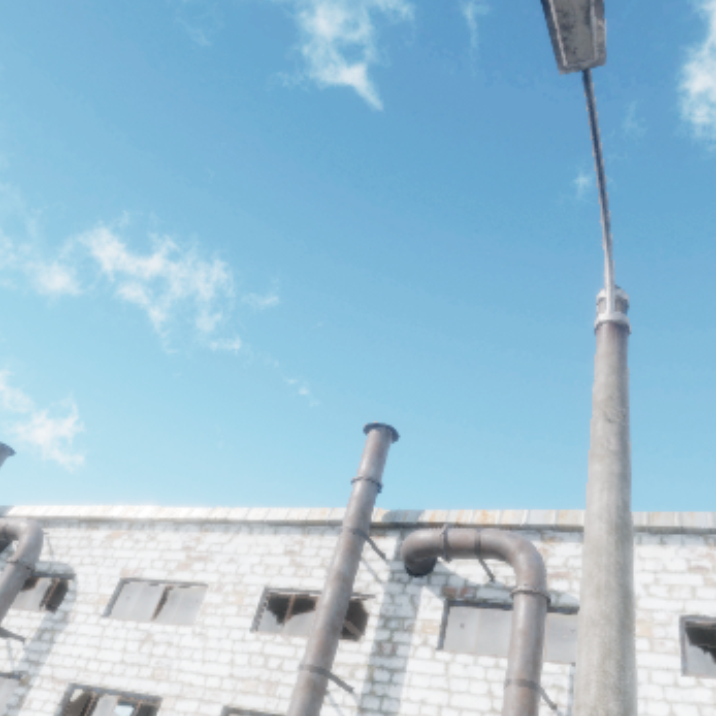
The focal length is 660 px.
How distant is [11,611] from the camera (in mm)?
18711

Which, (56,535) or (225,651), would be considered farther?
(56,535)

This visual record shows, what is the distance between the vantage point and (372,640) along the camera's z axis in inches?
537

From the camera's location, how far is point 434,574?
1398 cm

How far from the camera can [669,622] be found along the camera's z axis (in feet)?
37.2

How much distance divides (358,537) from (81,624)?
8146 mm

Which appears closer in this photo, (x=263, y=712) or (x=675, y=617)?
(x=675, y=617)

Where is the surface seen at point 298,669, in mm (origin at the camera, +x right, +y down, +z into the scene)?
(-1158, 6535, 13947)

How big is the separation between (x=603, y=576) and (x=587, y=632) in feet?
1.12

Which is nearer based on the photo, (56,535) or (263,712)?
(263,712)

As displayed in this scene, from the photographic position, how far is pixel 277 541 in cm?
1638

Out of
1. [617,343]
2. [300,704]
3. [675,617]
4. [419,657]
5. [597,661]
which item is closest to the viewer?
[597,661]

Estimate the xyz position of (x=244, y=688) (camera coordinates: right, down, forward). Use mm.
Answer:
(-2293, 6996, 14213)

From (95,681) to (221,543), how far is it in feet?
13.1

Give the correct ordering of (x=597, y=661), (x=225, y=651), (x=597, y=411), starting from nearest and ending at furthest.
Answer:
(x=597, y=661) → (x=597, y=411) → (x=225, y=651)

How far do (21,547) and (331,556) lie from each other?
8.62m

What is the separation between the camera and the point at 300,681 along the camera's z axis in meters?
12.4

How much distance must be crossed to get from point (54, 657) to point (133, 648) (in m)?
2.35

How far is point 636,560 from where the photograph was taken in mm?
12304

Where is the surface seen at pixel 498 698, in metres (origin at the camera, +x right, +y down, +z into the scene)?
(2.61, 6.24, 11.84)

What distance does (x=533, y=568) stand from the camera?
11.8 m

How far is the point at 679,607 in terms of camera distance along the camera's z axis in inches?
450

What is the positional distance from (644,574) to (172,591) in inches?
728
